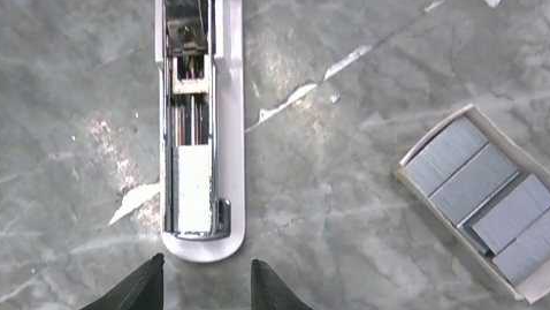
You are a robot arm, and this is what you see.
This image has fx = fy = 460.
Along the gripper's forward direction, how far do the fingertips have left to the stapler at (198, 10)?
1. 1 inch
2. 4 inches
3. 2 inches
3. 2 inches

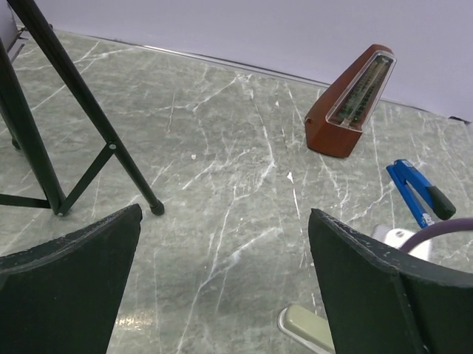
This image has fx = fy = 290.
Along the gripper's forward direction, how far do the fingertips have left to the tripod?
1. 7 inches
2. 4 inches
2. 4 inches

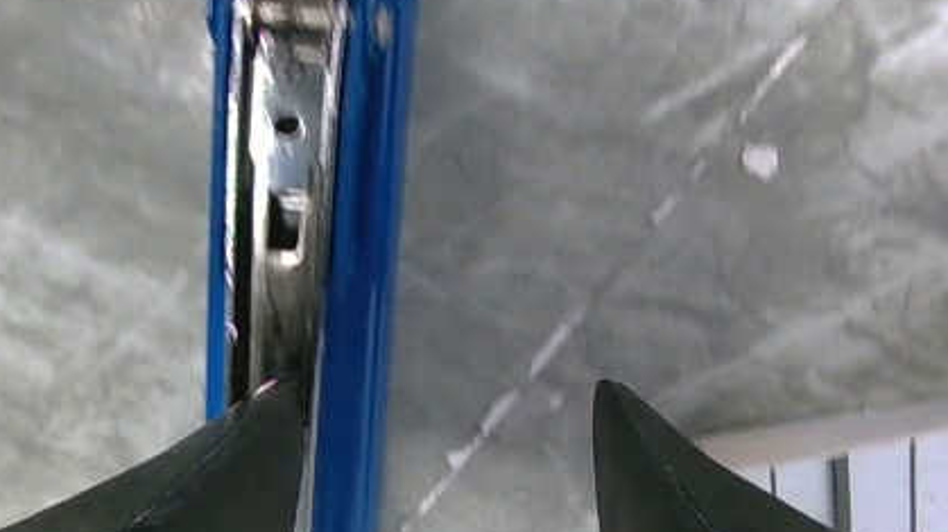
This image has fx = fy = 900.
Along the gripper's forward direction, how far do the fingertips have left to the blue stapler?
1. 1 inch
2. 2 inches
1. 1 inch

